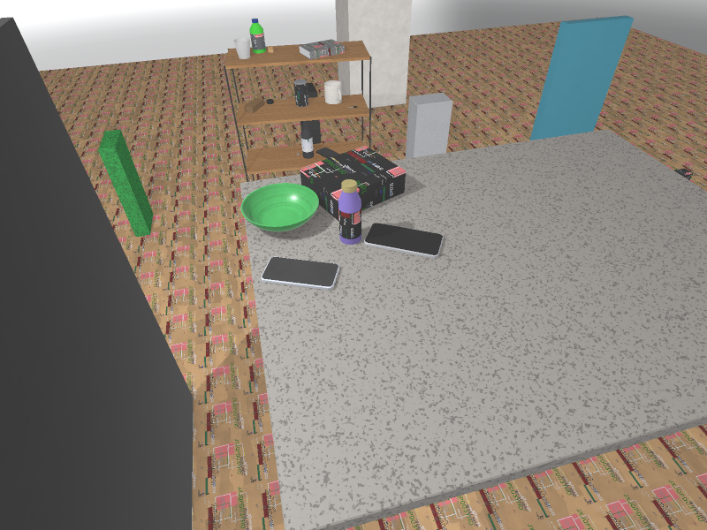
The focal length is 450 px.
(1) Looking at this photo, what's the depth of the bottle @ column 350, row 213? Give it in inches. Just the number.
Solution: 35.2
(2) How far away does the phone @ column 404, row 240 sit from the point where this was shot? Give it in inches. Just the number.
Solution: 37.1
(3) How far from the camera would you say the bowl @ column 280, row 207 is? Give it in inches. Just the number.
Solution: 41.4
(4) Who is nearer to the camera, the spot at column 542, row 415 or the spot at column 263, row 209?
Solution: spot at column 542, row 415
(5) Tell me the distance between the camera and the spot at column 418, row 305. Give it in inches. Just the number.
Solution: 32.1
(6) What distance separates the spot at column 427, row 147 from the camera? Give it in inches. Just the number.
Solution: 109.1
